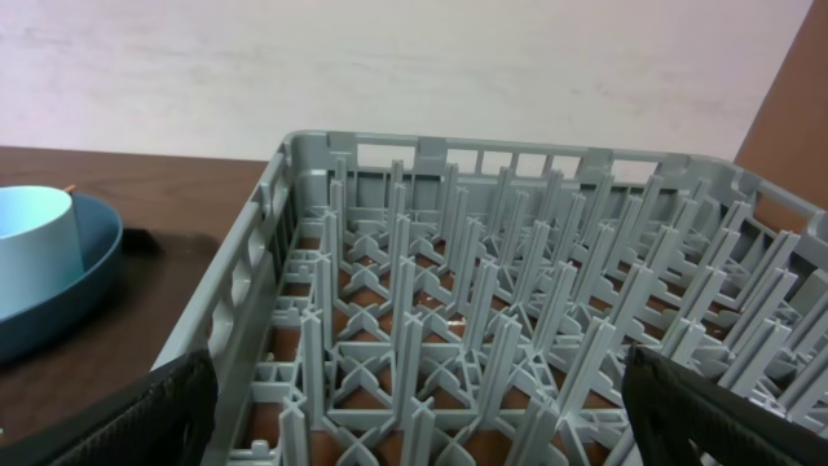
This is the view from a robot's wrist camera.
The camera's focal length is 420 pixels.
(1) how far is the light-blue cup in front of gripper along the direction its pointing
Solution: 6.6 inches.
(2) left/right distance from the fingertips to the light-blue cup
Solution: Left 9.6 inches.
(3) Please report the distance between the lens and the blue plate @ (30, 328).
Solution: 10.5 inches.
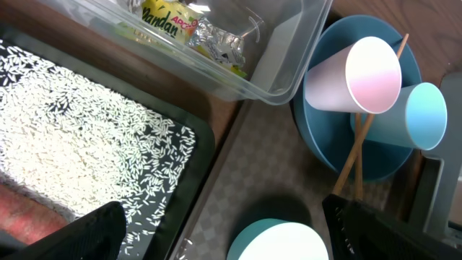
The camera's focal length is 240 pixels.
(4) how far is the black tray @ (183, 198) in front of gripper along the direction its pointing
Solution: 4.7 inches.
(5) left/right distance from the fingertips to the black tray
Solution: Left 2.0 inches.
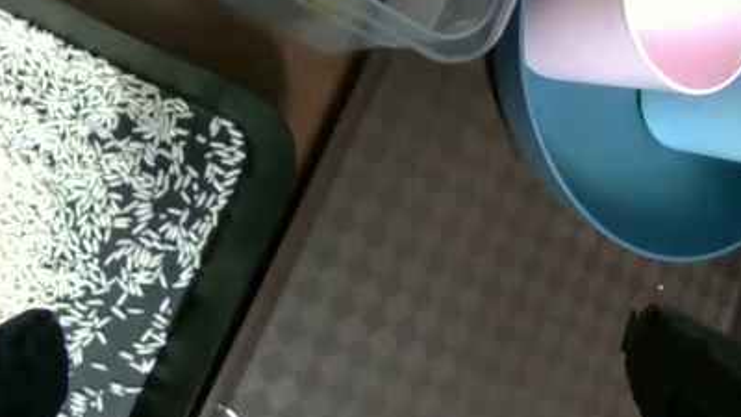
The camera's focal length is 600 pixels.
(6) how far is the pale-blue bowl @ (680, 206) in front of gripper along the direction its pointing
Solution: 7.7 inches.
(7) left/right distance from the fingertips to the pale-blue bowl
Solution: Right 7.1 inches.
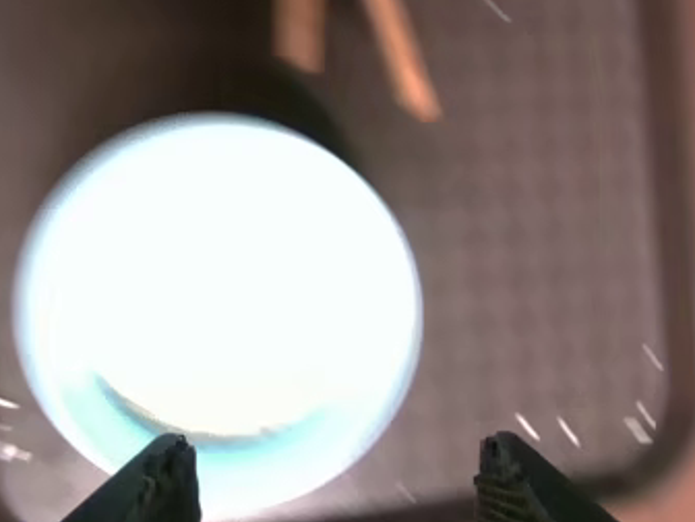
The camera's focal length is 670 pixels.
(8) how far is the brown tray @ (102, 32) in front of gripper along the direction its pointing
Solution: 7.3 inches.
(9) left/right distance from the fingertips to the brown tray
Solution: Left 3.3 inches.
